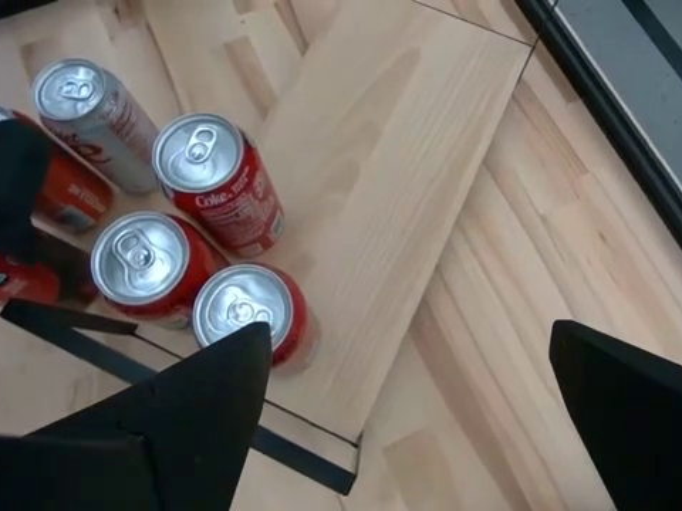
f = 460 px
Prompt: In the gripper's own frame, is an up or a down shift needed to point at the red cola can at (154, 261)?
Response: down

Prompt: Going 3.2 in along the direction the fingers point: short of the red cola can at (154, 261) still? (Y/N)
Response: Y

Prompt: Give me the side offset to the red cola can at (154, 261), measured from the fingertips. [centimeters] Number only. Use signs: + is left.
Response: +13.5

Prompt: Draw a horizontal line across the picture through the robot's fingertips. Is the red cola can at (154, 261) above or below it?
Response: above

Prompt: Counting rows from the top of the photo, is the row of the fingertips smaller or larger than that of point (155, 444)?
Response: smaller

